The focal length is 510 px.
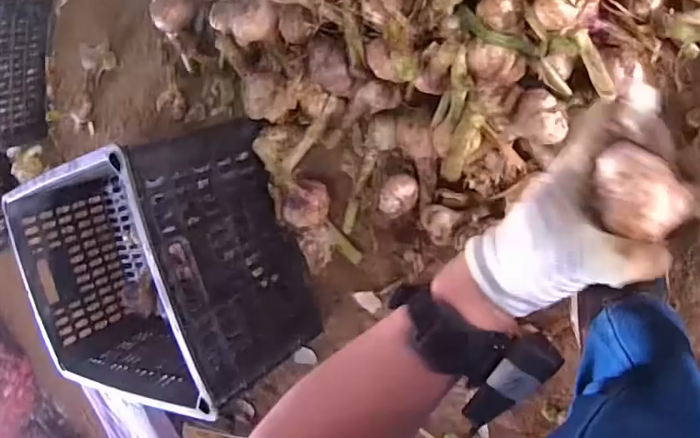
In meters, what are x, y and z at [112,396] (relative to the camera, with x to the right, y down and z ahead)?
(-0.390, 0.283, 0.718)

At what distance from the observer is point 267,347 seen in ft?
1.913

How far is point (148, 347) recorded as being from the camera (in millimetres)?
756

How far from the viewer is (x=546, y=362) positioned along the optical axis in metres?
0.284

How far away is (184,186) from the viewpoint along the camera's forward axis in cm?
51.1

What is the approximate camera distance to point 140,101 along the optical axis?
75.9 centimetres

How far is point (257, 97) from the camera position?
558 millimetres

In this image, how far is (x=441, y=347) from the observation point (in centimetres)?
29.5

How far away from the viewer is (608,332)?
354mm

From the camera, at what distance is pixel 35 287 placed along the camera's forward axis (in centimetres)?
68.7
